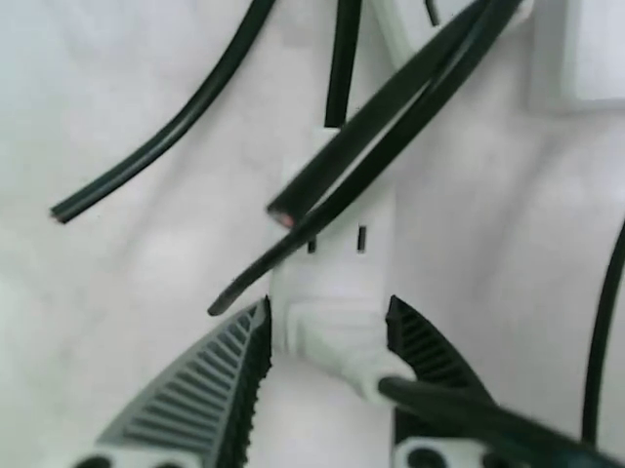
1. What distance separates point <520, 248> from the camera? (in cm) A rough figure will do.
12
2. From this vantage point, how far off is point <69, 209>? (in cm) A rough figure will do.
13
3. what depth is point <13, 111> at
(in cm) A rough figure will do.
13
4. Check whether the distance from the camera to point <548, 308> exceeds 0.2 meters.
No.
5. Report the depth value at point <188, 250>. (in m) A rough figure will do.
0.13
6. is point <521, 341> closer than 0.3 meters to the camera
Yes.
